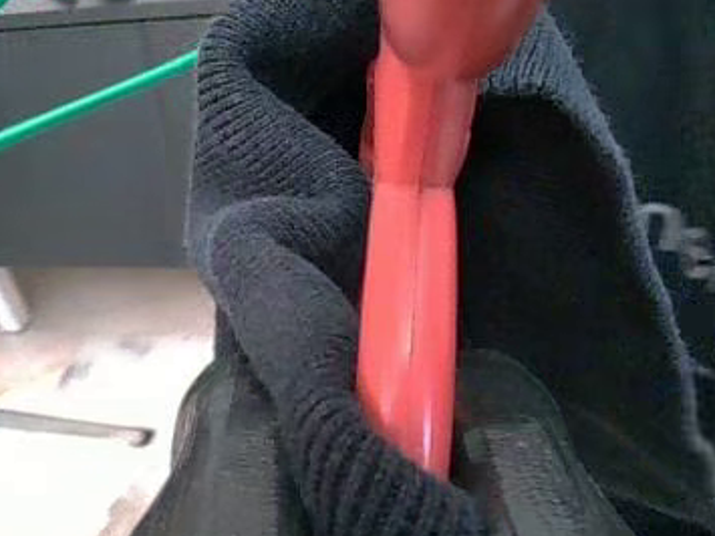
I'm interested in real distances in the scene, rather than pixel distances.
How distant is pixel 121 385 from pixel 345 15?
1041 millimetres

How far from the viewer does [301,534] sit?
0.058 metres

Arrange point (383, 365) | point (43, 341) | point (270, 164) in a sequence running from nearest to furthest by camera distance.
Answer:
point (383, 365) → point (270, 164) → point (43, 341)

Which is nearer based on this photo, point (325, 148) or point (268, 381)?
point (268, 381)

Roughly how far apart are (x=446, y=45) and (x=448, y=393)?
0.093 feet

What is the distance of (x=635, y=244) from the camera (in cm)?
9.3

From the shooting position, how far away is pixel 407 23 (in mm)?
67

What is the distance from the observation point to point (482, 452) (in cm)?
6.8

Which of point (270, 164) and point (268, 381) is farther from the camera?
point (270, 164)

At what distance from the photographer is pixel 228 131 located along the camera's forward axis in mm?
96

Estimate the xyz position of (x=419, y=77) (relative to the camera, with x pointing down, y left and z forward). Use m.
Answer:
(-0.016, -0.005, 0.069)

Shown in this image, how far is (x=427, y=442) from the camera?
2.60 inches

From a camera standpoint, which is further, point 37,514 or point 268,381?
point 37,514

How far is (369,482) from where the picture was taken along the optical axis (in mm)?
59

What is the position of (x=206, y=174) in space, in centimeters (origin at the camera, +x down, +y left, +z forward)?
(-1.1, 1.8, 9.9)

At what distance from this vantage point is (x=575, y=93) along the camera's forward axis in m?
0.086

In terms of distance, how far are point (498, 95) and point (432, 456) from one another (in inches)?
1.53

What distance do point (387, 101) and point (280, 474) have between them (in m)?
0.033

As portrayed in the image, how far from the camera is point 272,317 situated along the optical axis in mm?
77

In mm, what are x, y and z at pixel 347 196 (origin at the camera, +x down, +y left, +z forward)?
(-8, 1, 93)

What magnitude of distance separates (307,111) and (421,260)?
0.039 metres

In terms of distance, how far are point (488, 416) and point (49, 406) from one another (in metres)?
1.088

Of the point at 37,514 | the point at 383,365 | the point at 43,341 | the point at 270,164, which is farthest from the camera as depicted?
the point at 43,341
